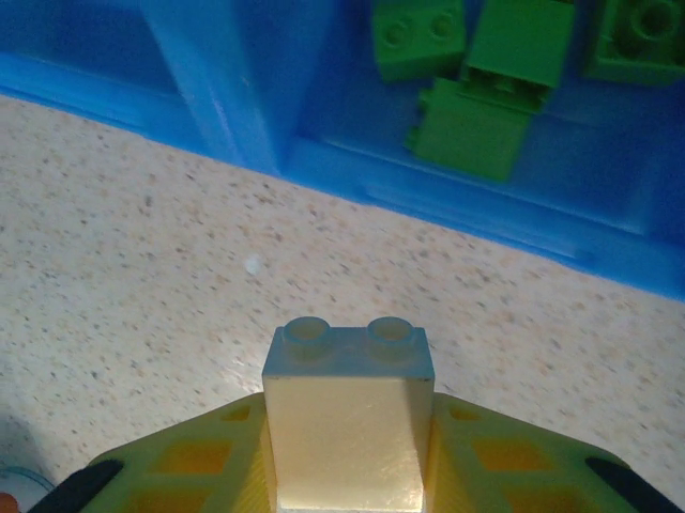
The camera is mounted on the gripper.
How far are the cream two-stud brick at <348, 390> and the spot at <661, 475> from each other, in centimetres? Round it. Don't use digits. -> nineteen centimetres
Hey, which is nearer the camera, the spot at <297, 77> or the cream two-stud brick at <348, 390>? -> the cream two-stud brick at <348, 390>
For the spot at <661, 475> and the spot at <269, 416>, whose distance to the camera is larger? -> the spot at <661, 475>
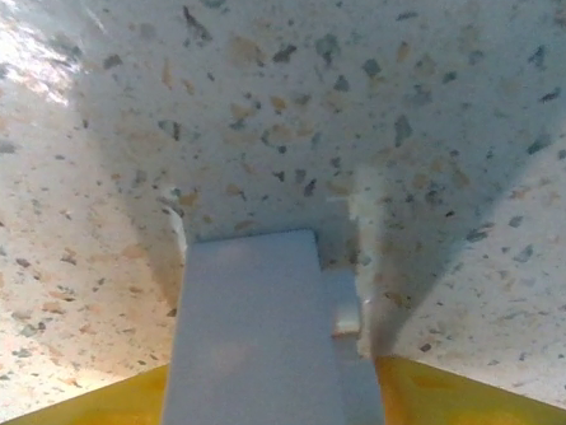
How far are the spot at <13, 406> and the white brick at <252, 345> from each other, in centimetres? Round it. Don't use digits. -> seven centimetres
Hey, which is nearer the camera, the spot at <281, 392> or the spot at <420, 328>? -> the spot at <281, 392>
